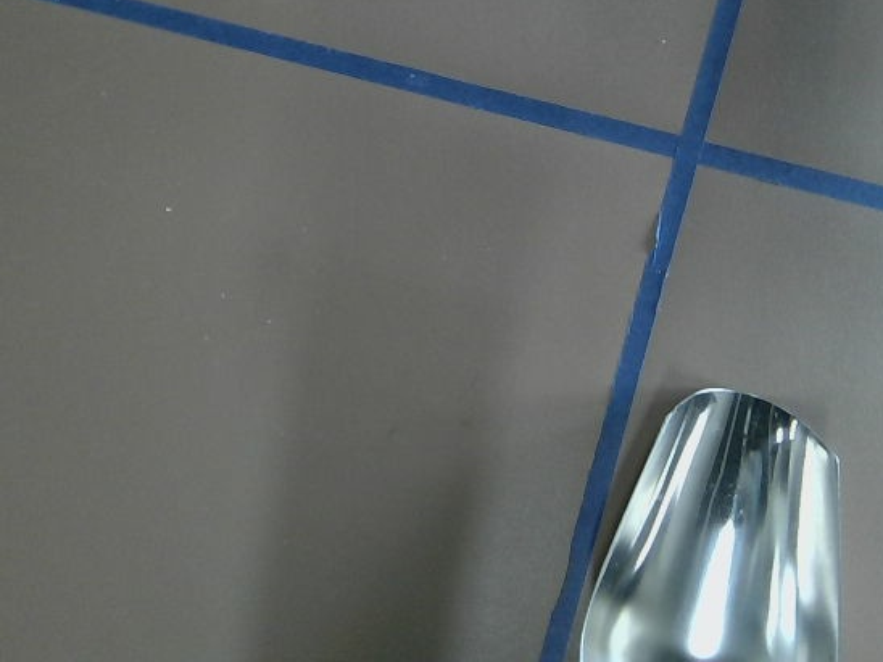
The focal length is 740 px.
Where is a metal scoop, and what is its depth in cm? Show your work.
Pixel: (721, 564)
Edges: (619, 525), (837, 525)
Size in pixels = 837 - 619 = 218 px
Physical size ≈ 8.8 cm
Depth = focal length * physical size / size in pixels = 740 * 8.8 / 218 = 29.9 cm
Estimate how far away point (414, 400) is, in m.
0.326
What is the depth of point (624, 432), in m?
0.321
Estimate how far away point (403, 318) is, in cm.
32.5
